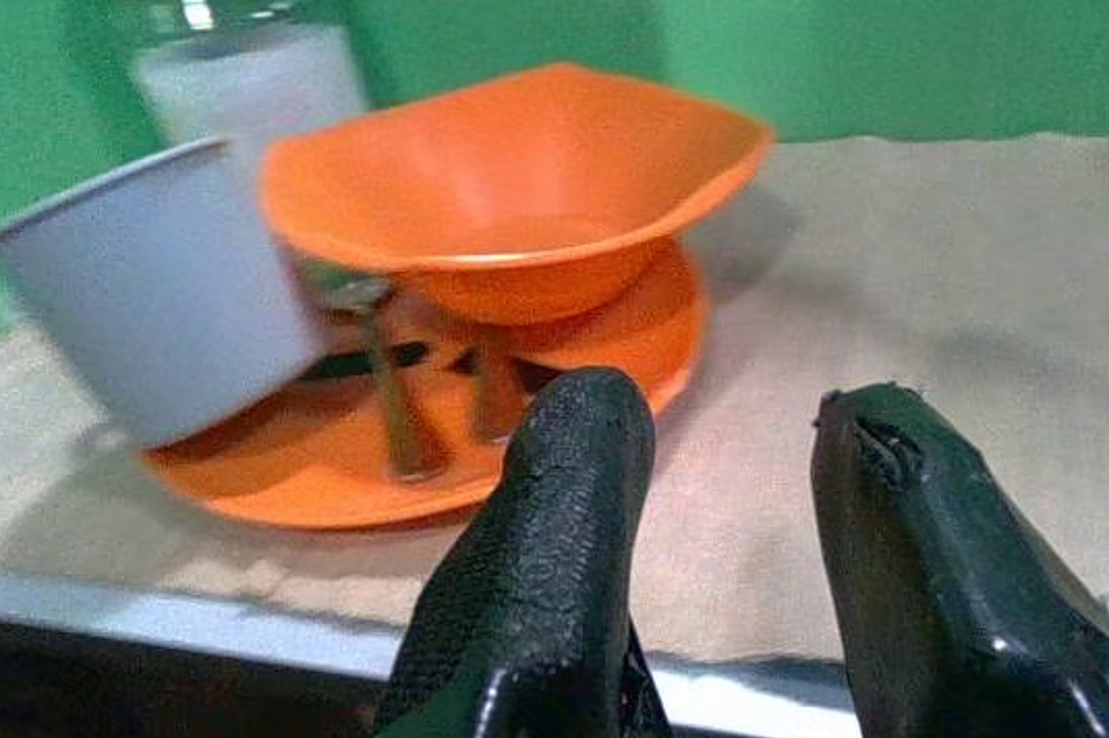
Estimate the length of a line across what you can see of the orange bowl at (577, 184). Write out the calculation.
Physical span ≈ 16.8 cm
Opposite edges: (314, 256), (772, 132)
Span in pixels = √((772 − 314)² + (256 − 132)²) = 474 px
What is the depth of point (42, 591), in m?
0.265
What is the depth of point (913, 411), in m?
0.084
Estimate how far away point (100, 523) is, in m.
0.285
